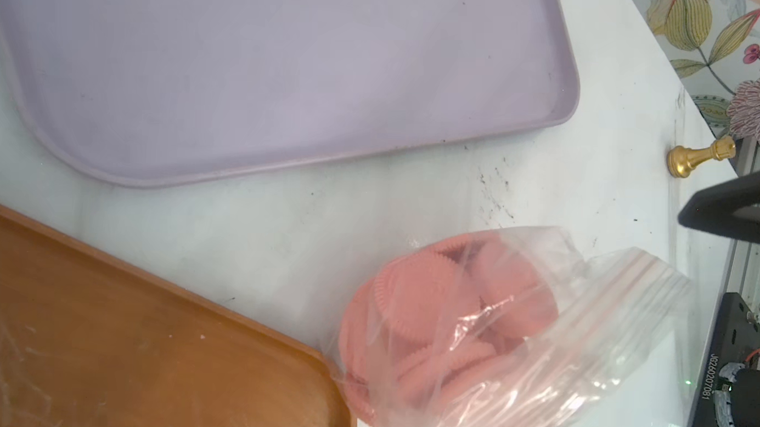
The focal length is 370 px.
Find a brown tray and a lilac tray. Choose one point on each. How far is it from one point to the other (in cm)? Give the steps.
Brown tray: at (164, 424), depth ≈ 14.4 cm
Lilac tray: at (205, 56), depth ≈ 16.3 cm
Gap across the image ≈ 14.4 cm
Depth gap = 16.3 - 14.4 = 1.9 cm
Distance = √(gap across the image² + depth gap²) = √(14.4² + 1.9²) = 14.5 cm
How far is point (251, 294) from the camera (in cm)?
16.5
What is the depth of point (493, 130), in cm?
23.7
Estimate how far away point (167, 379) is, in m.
0.145
